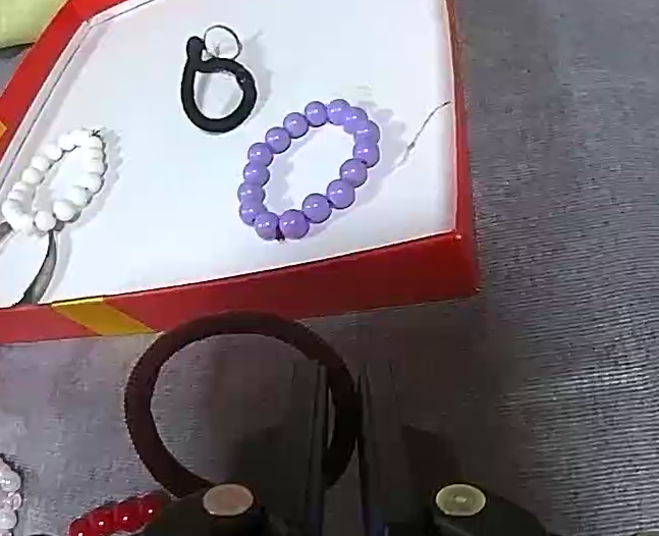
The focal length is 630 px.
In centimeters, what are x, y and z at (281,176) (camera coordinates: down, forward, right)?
(-3.4, 22.9, -1.8)

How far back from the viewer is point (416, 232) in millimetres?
195

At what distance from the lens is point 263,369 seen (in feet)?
0.627

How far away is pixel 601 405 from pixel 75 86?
0.338m

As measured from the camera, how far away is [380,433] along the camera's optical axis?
0.100 meters

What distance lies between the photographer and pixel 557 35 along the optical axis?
0.748 ft

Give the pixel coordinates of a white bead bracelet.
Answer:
(55, 181)

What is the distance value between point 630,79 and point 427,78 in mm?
79

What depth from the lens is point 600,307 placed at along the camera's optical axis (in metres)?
0.161

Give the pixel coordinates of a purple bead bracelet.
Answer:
[312,171]

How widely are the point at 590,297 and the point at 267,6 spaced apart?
233 mm

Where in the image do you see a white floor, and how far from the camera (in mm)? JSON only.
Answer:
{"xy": [168, 213], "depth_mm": 243}

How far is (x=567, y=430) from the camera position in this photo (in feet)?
0.479

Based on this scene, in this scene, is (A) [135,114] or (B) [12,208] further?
(A) [135,114]

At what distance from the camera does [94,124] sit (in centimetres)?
31.0

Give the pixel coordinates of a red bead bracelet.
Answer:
(116, 518)

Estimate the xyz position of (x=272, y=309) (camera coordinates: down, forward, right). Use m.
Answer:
(0.013, 0.191, -0.017)

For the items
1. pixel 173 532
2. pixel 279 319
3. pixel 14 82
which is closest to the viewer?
pixel 173 532

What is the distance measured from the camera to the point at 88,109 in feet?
1.062

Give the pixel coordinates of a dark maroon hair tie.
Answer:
(238, 404)

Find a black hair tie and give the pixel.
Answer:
[220,85]

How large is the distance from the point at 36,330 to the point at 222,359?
0.084 m

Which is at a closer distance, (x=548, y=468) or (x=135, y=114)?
(x=548, y=468)
